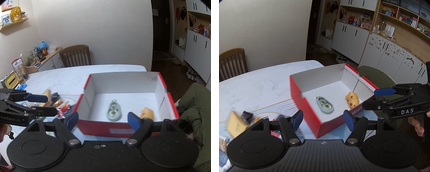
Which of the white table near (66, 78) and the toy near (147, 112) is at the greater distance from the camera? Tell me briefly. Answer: Probably the white table.
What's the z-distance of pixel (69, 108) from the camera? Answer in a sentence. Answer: Its depth is about 0.39 meters.
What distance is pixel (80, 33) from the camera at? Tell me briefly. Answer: 1.09 meters or so.
